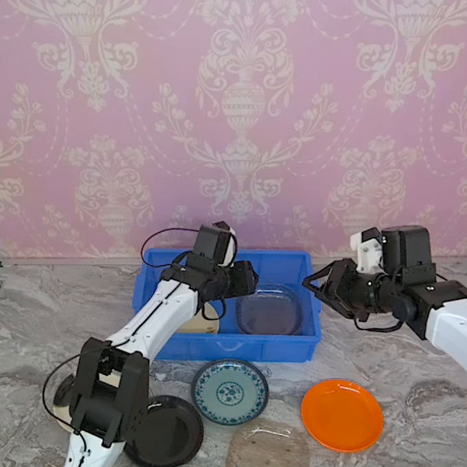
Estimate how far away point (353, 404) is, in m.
0.979
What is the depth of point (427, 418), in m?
0.975
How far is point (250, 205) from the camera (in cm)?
114.7
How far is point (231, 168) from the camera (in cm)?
107.3
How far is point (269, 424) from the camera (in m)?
0.960
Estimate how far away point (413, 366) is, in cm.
104.5
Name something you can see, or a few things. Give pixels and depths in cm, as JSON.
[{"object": "black round plate", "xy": [149, 439], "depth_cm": 93.7}]
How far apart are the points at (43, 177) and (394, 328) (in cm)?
77.6
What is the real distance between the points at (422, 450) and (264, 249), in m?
0.574
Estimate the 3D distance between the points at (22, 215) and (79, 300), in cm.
23.5
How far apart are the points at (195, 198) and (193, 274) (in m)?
0.351
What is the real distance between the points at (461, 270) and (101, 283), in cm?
85.8
